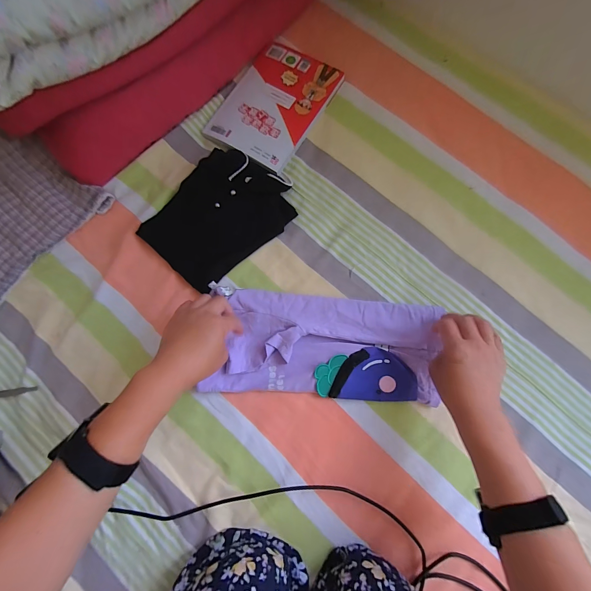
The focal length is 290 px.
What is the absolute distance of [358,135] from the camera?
52.9 centimetres

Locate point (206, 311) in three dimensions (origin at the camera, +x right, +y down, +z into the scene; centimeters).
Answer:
(-11.3, 2.1, 36.6)

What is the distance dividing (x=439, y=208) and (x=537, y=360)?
0.29 meters

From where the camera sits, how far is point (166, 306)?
0.47m

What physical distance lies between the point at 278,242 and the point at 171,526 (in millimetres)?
465

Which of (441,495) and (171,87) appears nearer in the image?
(441,495)

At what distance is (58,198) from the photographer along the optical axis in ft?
1.67

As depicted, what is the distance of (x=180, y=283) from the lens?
0.48 metres

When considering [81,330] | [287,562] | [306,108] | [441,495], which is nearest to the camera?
[287,562]

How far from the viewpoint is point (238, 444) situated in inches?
17.60

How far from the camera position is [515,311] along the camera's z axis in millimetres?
471

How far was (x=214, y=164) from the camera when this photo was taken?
0.51 metres

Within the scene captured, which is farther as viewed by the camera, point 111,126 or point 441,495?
point 111,126

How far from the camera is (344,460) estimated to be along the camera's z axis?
43.7 cm

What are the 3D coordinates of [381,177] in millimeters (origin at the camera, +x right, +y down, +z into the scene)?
(153, -212, 518)

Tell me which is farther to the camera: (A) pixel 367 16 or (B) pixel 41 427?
(A) pixel 367 16

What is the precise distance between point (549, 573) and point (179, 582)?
41.6 cm

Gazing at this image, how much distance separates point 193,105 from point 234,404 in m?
0.54

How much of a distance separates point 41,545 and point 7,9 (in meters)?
0.52

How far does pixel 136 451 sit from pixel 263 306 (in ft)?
0.80

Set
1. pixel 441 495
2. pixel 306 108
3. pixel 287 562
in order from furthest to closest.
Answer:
pixel 306 108 > pixel 441 495 > pixel 287 562

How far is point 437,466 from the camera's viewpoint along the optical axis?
442 millimetres

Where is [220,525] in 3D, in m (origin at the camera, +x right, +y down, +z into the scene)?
(-0.110, 0.335, 0.421)
